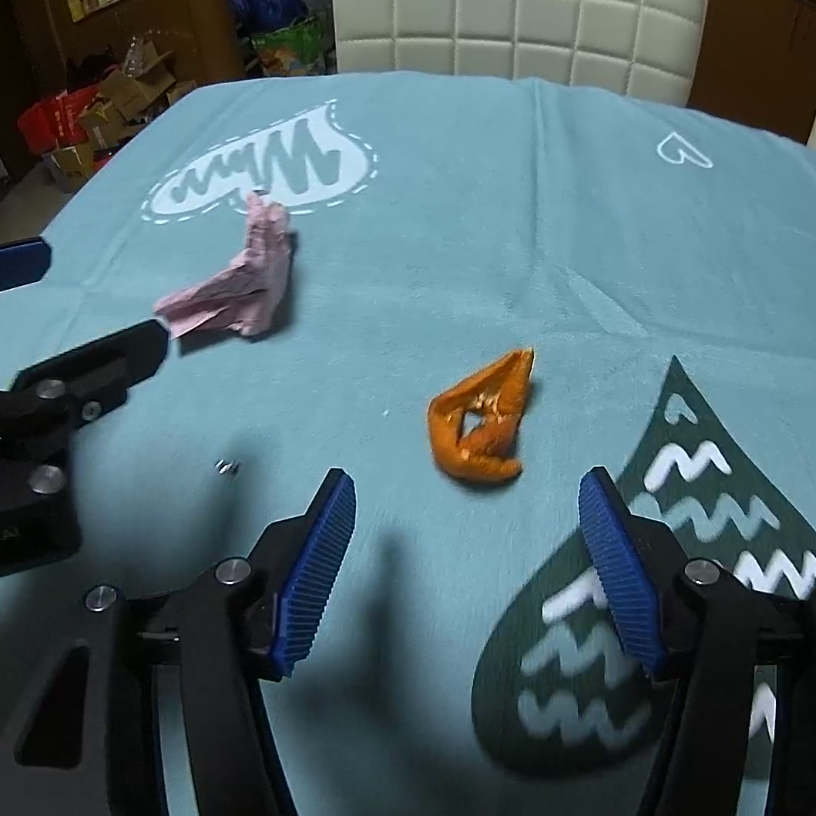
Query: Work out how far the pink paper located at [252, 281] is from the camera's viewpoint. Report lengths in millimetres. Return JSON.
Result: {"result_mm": 179}
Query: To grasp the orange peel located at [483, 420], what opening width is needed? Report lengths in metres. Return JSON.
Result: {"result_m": 0.033}
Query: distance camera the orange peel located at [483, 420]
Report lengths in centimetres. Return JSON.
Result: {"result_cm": 16.1}
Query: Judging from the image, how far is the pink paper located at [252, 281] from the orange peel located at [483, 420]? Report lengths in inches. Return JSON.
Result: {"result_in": 4.3}
